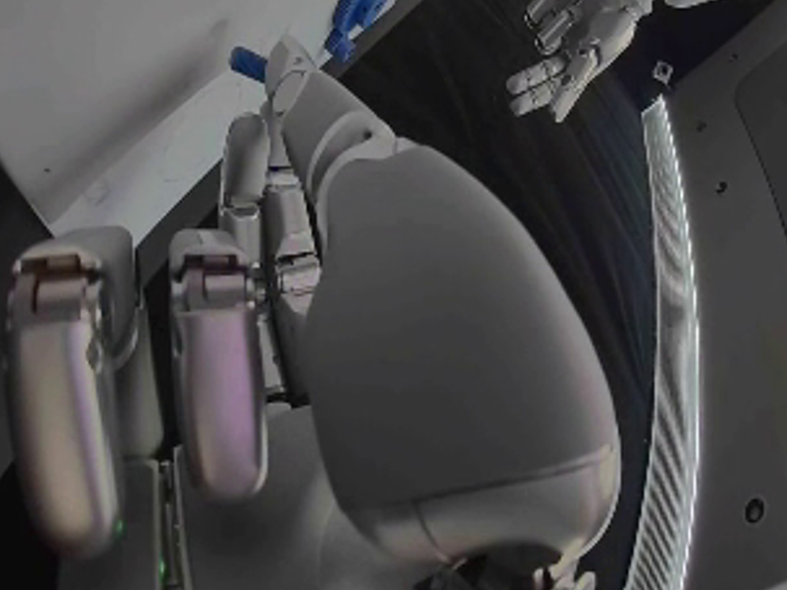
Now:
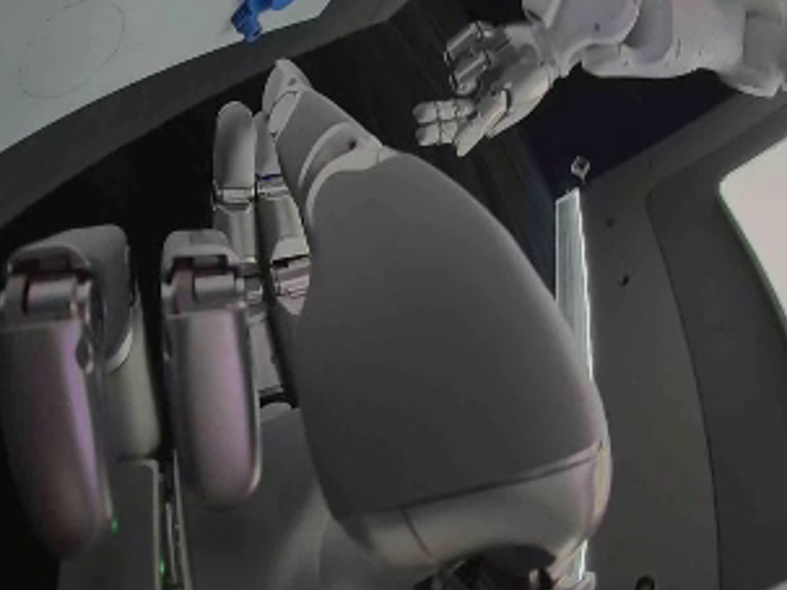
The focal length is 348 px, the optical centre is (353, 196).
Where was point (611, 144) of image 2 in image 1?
[691, 42]
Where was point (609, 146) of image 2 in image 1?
[689, 45]
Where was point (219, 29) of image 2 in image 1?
[316, 58]
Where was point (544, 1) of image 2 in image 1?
out of view
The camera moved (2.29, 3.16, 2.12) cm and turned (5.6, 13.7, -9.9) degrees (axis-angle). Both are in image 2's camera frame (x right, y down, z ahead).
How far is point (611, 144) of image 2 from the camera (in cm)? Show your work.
Match in image 1: (691, 42)
Lens distortion: too large to triangulate
Depth by eye ≈ 245.9 cm
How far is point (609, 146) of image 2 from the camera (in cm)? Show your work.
Match in image 1: (689, 45)
Lens distortion: too large to triangulate
Depth by eye ≈ 247.7 cm
